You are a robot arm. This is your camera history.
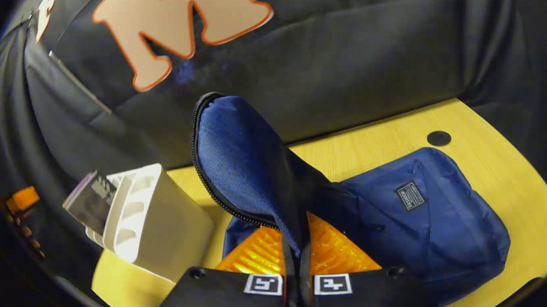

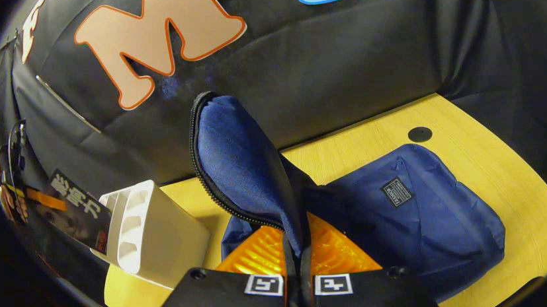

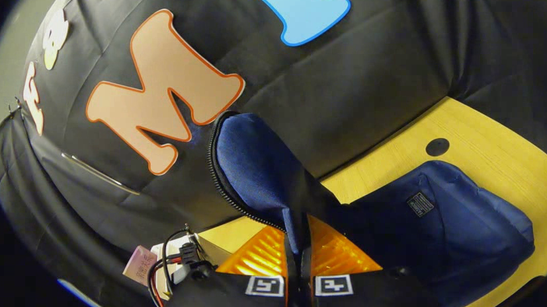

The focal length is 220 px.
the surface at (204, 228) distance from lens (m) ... 0.689
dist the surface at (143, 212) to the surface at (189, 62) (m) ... 0.596
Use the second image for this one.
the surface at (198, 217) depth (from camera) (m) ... 0.475
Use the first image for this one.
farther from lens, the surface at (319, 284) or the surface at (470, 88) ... surface at (470, 88)
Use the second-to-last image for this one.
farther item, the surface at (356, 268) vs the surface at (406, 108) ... surface at (406, 108)
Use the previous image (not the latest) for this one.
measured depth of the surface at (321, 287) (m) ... 0.063
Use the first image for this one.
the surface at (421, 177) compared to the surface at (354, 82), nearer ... surface at (421, 177)
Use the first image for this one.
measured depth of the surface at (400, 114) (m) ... 0.423
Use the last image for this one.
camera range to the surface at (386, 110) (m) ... 0.400
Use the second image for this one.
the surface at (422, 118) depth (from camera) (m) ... 0.369
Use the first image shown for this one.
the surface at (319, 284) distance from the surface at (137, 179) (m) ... 0.394
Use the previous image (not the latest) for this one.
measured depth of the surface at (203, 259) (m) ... 0.356
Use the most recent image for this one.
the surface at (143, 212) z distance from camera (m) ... 0.623
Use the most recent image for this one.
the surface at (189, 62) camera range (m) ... 0.345
